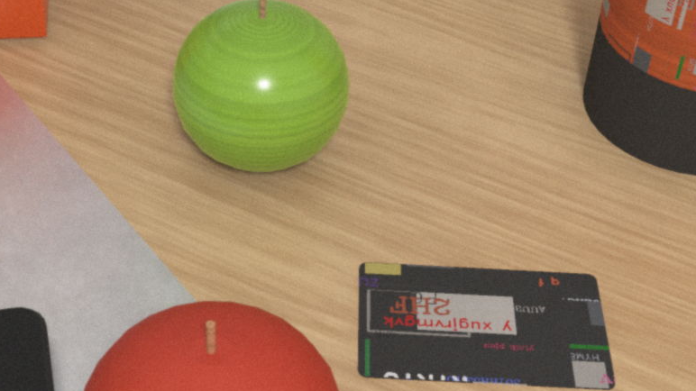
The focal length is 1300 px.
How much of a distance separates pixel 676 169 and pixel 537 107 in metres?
0.06

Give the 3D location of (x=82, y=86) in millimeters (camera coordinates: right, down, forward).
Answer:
(-111, -45, 541)

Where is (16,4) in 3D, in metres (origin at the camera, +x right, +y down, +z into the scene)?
(-0.140, -0.081, 0.548)

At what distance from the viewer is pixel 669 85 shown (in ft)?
1.64

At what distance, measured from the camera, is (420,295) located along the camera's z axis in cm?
46.0

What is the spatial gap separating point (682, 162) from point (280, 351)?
0.761 feet

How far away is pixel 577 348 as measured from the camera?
445 mm

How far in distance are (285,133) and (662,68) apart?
14.7 cm

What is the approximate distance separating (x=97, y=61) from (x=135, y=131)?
0.167 ft

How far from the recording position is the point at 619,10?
504 mm

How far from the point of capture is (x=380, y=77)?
1.829 feet

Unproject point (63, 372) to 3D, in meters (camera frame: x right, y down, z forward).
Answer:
(-0.093, 0.058, 0.423)

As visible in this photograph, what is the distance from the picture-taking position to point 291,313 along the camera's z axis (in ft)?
1.48

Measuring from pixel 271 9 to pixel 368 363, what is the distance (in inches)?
5.43

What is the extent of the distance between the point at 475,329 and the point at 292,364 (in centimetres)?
11.7

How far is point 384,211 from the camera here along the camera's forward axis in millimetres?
493

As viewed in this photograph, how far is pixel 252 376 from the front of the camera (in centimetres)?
34.0

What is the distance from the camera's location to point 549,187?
20.05 inches
